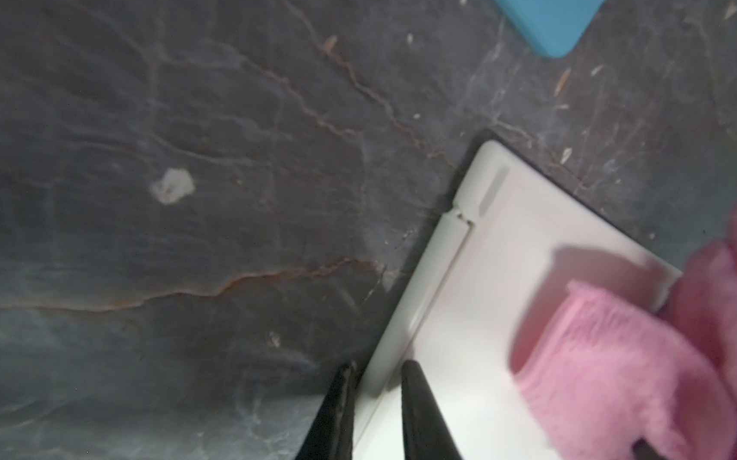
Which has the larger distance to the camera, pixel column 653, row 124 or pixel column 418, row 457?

pixel column 653, row 124

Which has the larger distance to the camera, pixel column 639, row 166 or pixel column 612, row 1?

pixel column 639, row 166

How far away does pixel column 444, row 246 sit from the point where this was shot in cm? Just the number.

8.1

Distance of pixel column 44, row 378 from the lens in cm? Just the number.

6.7

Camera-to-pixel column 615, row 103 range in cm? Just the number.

8.2

